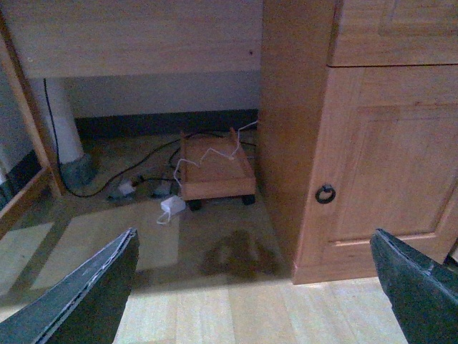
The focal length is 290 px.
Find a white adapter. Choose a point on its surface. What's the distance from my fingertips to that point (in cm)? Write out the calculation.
Where the fingertips would meet: pixel (251, 239), depth ≈ 10.0 cm
White adapter: pixel (172, 205), depth ≈ 98.3 cm
Ahead = object depth - fingertip depth = 98.3 - 10.0 = 88.3 cm
Right of the fingertips ≈ -20.2 cm
Down from the fingertips ≈ 8.0 cm
Straight-line distance = √(ahead² + right² + down²) = √(88.3² + (-20.2)² + 8.0²) = 90.9 cm
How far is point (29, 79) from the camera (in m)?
0.87
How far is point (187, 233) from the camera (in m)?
0.89
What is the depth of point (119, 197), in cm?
105.7
